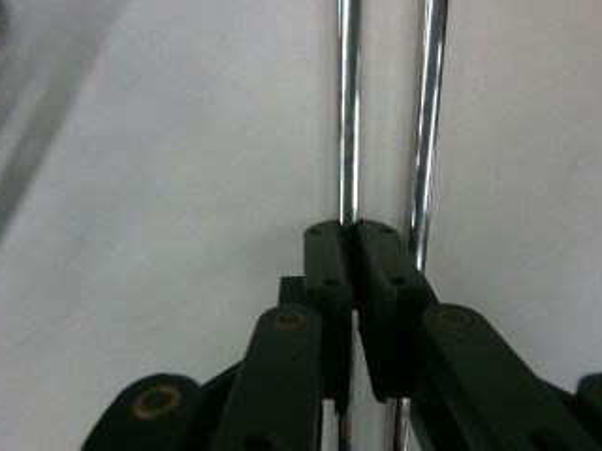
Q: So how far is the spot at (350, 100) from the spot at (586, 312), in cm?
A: 8.7 cm or so.
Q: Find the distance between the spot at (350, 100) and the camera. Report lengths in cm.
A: 10.6 cm or so.
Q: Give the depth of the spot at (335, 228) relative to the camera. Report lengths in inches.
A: That's 3.9 in.
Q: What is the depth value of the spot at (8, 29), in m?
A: Depth: 0.106 m.
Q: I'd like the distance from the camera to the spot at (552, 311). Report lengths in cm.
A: That's 10.9 cm.
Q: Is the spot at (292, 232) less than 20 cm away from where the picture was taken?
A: yes
